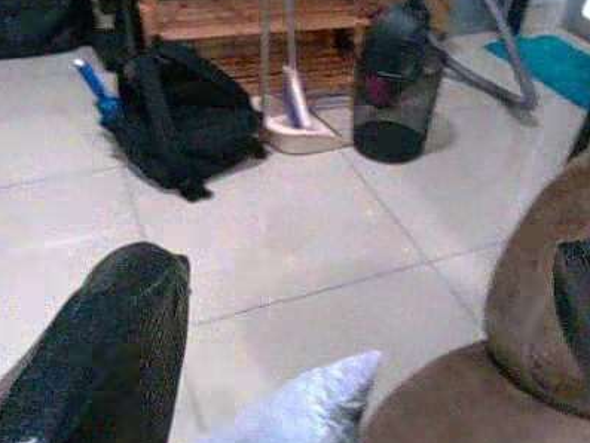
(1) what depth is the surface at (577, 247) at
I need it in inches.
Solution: 3.7 inches.
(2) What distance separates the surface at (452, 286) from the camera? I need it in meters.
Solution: 1.168 meters.
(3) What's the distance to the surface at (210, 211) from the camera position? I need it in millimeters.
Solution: 1340 millimeters.
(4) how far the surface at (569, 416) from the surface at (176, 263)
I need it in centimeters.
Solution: 55.4 centimeters.
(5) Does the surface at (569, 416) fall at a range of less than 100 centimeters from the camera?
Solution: Yep.
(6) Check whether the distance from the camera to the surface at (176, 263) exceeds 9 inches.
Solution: Nope.
